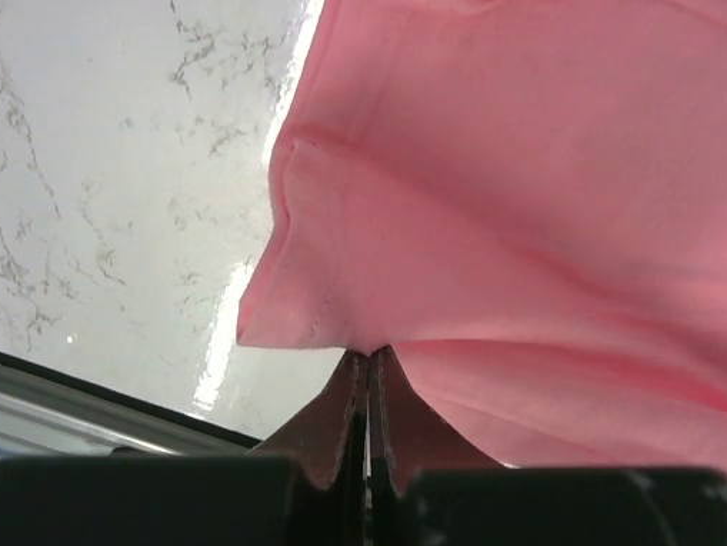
[request] distance point column 184, row 217 and point column 173, row 429
A. 15.5 cm
B. 36.9 cm
C. 56.9 cm
D. 23.9 cm
[reply] A.
[request] Camera-to-point column 503, row 80 range?
A. 5.4 cm
B. 12.8 cm
C. 19.6 cm
D. 8.3 cm
[reply] C.
[request] How far into the scene is point column 19, row 326, counting from the camera?
A. 51.3 cm
B. 30.4 cm
C. 86.6 cm
[reply] B.
